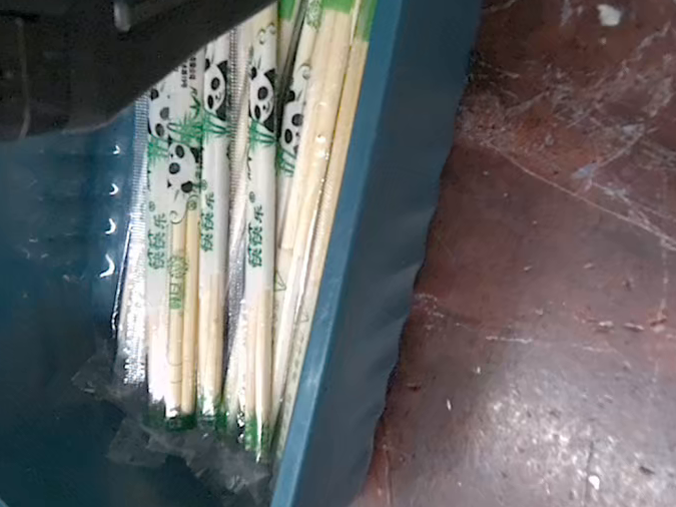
### How far is the surface at column 20, row 10 from me, looking through this camera? I need it in cm.
11.4

### Depth comparison between the surface at column 614, row 496 and the surface at column 383, row 440: which is farther?
surface at column 383, row 440

### Judging from the image, how far is the surface at column 121, row 60 from the surface at column 383, row 440? I need it in cm.
13.6

### So how much further back is the surface at column 669, row 305 than the surface at column 121, row 60, then? I need it in cm.
2.6

### Kindly provide the distance between the surface at column 20, row 10 and the surface at column 614, row 496. I need it in cm.
17.1

